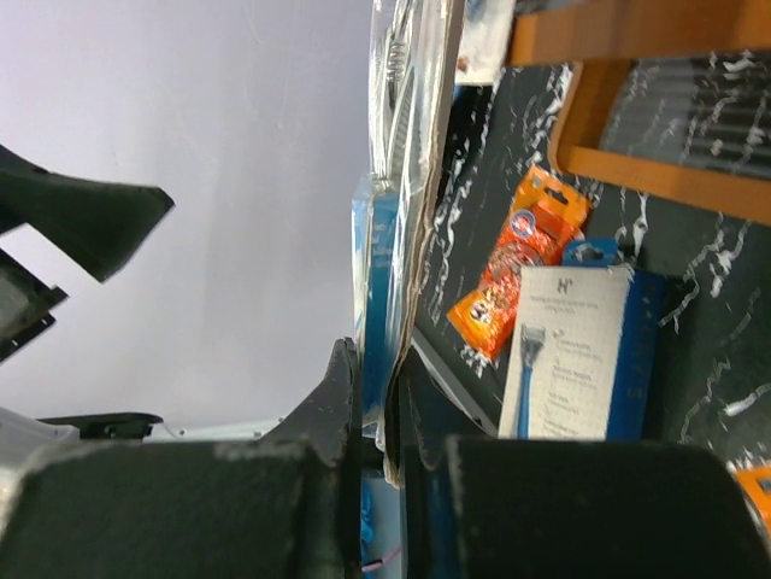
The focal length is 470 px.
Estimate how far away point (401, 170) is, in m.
0.11
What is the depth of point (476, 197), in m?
0.55
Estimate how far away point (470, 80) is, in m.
0.24
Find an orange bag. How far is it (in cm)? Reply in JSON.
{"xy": [547, 214], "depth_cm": 40.4}
